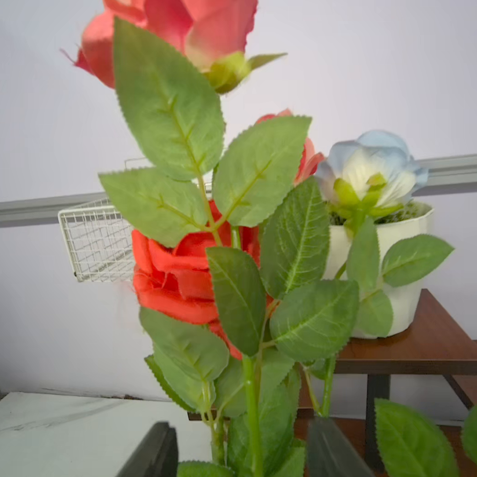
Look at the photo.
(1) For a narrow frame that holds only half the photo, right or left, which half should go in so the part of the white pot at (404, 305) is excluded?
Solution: Left.
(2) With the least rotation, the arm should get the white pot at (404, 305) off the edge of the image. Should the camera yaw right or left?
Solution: Left.
